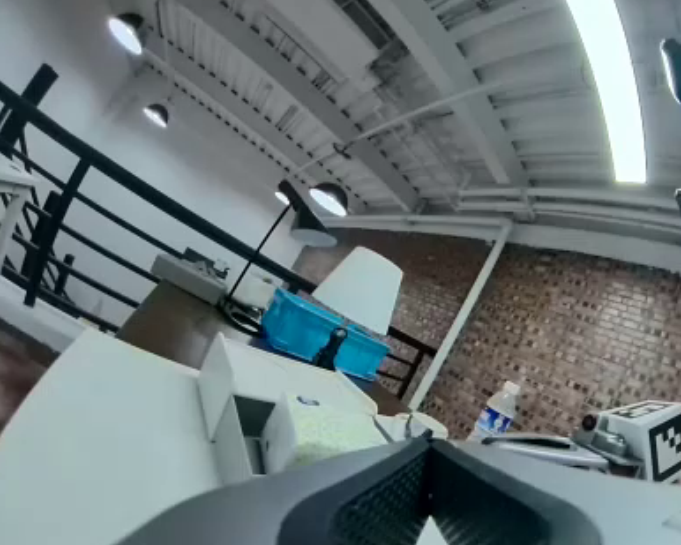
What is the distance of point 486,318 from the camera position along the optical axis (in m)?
2.22

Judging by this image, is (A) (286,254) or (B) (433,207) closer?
(B) (433,207)

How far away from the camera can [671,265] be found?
1.02 metres

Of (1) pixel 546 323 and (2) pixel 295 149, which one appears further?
(2) pixel 295 149

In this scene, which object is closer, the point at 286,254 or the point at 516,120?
the point at 516,120

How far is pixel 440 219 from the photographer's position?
11.415 ft

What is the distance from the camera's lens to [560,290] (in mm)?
1756

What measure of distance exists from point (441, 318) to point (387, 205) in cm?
294.7

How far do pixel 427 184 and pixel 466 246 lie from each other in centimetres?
127.7

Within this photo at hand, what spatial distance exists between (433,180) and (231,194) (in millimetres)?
3658

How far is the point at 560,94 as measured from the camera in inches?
52.92

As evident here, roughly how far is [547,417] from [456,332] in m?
1.14

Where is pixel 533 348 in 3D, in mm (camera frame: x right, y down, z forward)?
(1542, 605, 1707)

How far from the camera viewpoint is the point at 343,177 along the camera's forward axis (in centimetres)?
499.3

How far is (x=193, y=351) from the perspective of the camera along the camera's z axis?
1.610 feet

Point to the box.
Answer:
[237, 410]

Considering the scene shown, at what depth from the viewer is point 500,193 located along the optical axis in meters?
2.41

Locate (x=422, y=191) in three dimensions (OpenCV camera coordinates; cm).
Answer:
(123.2, -131.5, 403.1)
